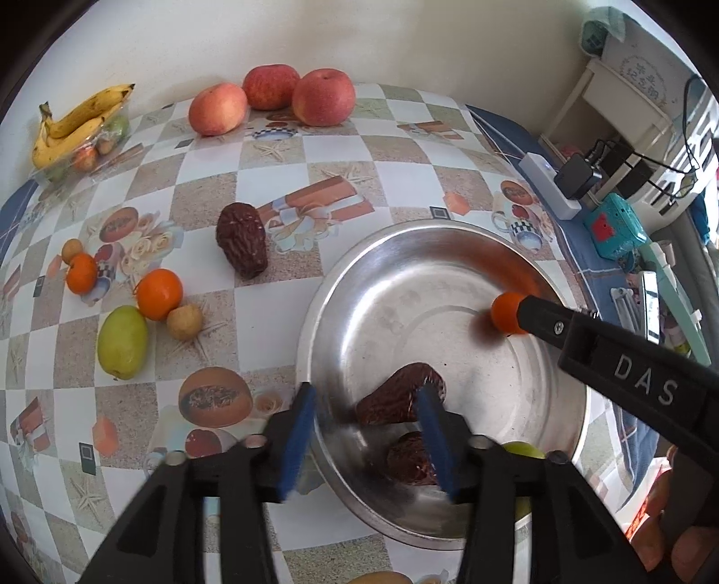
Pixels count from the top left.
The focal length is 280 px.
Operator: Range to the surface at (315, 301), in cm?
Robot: 16.0 cm, roughly.
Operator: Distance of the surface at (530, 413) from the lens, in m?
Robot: It's roughly 0.194 m from the lens.
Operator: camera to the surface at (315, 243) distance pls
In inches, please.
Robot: Around 8.4 in.
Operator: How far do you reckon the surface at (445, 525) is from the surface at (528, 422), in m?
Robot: I'd say 0.113 m.
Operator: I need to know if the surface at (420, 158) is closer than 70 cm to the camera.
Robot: yes
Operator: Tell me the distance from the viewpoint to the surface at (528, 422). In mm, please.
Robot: The surface at (528, 422) sits about 190 mm away.
